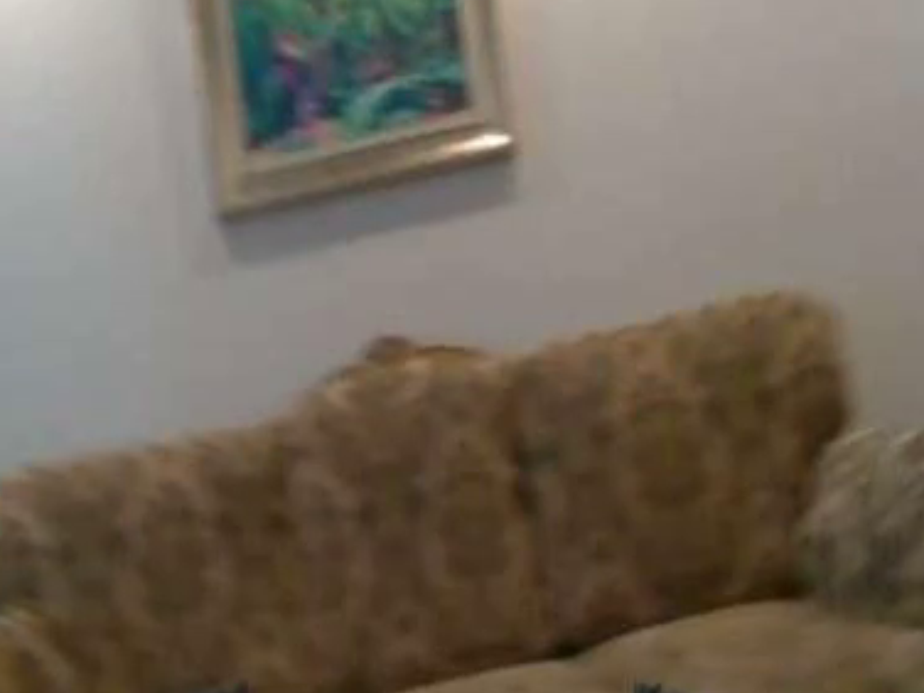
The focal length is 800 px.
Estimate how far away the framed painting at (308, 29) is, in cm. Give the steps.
True size: about 76.0 cm
Opposite edges: (200, 44), (493, 5)
Size in the image = sqrt((493 - 200)^2 + (44 - 5)^2) = 296 px
Depth = focal length * true size / size in the image = 800 * 76.0 / 296 = 205.4 cm
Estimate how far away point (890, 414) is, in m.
2.06
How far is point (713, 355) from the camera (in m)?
1.77
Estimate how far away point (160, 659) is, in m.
1.68
